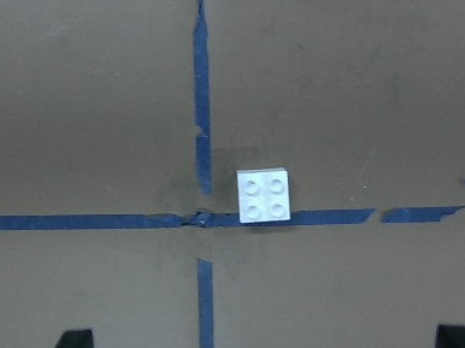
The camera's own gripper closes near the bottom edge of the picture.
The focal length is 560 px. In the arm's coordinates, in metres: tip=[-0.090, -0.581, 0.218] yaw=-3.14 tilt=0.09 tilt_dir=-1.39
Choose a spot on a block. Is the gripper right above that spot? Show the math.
Block: pixel (262, 188)
Going straight down, the gripper lands at: (245, 222)
Error right in the image ~ 0.011 m
Error up in the image ~ 0.021 m
Image right, in the arm's axes = (cos(yaw), sin(yaw)) = (cos(-3.14), sin(-3.14)) = (-1.000, -0.002)
Image up, in the arm's axes = (-sin(yaw), cos(yaw)) = (0.002, -1.000)
Move = error right * image right + error up * image up = 0.011 * (-1.000, -0.002) + 0.021 * (0.002, -1.000) = (-0.011, -0.021) m
New position = tip + move = (-0.090, -0.581) + (-0.011, -0.021) = (-0.101, -0.602) m
Length of the move = sqrt((-0.011)**2 + (-0.021)**2) = 0.024 m
Lined up (within 0.02 m)? 0.024 >= 0.02, so no
